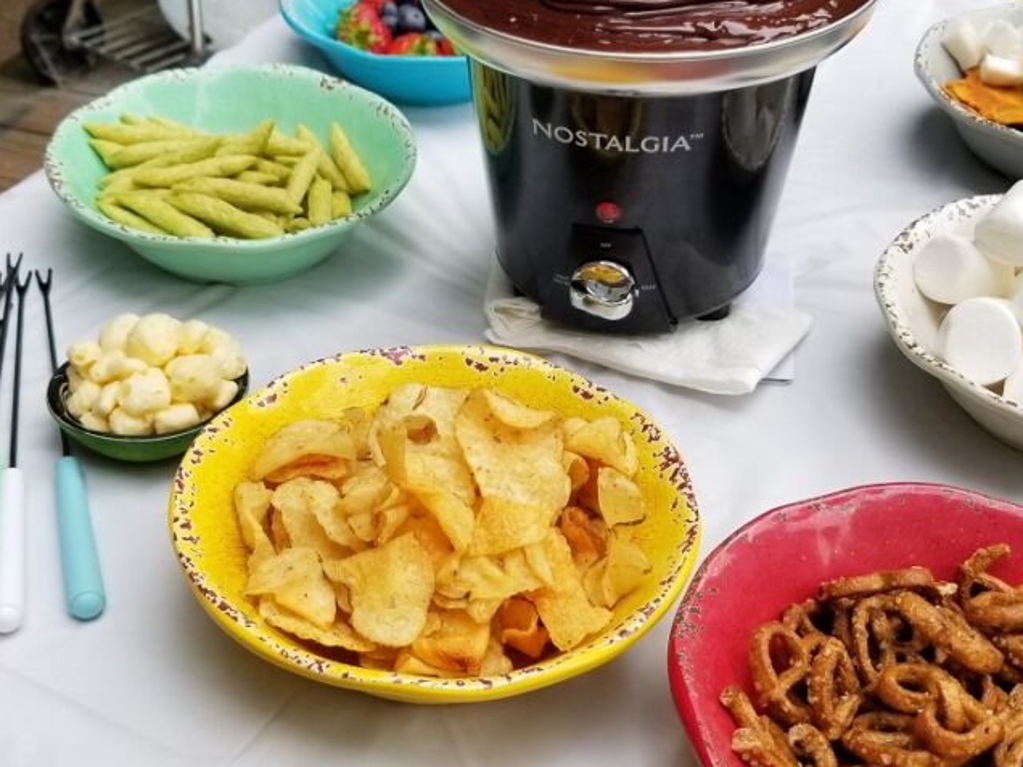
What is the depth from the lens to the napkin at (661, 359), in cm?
62.0
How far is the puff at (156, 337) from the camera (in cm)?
54.0
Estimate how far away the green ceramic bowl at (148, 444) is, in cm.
55.8
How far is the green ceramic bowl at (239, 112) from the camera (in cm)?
66.5
